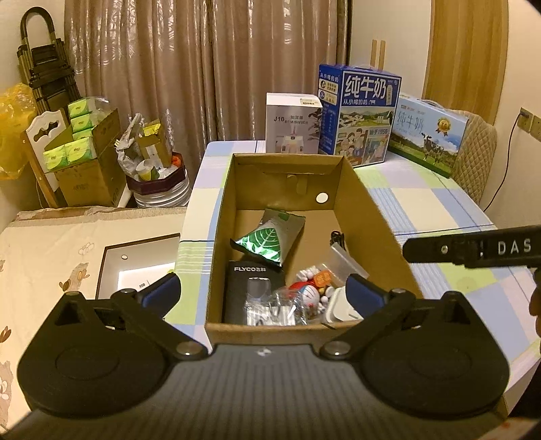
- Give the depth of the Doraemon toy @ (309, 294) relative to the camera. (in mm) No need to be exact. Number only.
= 303
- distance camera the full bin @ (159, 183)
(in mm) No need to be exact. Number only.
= 1075
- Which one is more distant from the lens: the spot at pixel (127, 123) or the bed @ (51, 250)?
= spot at pixel (127, 123)
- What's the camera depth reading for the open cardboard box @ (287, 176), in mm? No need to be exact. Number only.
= 476
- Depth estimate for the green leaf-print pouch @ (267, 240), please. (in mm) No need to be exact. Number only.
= 372
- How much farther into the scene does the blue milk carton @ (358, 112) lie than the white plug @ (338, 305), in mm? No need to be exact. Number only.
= 267
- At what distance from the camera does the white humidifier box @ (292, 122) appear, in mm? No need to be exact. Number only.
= 572
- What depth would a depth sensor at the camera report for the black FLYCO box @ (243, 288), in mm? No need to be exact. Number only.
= 323
